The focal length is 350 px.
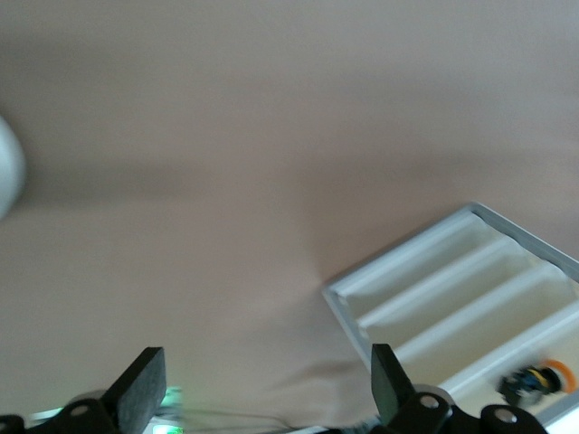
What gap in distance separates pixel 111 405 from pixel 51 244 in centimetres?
34.6

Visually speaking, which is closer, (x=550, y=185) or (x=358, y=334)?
(x=358, y=334)

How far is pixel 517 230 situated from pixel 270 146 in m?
0.36

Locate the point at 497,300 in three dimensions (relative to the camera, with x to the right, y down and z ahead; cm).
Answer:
(25.8, 10.1, 43.9)

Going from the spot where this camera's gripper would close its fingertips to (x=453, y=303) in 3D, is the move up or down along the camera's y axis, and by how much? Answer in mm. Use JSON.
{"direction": "down", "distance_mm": 50}

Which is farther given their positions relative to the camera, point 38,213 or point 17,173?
point 38,213

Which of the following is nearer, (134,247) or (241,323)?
(134,247)

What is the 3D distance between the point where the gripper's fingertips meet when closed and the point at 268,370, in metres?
0.51

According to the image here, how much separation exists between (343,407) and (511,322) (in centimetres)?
48.3

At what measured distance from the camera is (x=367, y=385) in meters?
0.76

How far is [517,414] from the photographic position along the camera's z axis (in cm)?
9.4

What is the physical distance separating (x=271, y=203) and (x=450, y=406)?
362mm

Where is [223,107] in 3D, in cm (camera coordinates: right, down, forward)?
(-7.3, -12.0, 36.9)

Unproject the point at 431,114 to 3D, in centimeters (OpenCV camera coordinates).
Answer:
(18.2, -13.9, 45.4)

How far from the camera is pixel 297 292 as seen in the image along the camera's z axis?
545 mm

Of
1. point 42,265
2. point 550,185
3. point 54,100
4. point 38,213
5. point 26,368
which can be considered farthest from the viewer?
point 550,185

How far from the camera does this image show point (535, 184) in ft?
1.94

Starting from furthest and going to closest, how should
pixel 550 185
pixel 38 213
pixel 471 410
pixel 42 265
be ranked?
pixel 550 185 → pixel 471 410 → pixel 42 265 → pixel 38 213

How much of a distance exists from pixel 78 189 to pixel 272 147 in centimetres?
21.3

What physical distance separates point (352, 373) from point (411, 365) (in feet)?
1.08

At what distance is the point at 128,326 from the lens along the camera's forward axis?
47.7 cm

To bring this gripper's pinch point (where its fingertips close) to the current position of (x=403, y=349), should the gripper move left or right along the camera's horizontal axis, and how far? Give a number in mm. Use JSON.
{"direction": "right", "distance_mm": 148}

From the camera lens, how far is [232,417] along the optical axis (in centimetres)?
66.4

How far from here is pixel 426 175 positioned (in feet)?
1.65

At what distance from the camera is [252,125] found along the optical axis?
0.39m

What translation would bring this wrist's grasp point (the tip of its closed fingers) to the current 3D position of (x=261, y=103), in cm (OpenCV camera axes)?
(-2.3, -19.0, 21.6)

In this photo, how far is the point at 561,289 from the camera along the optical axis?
42.9 centimetres
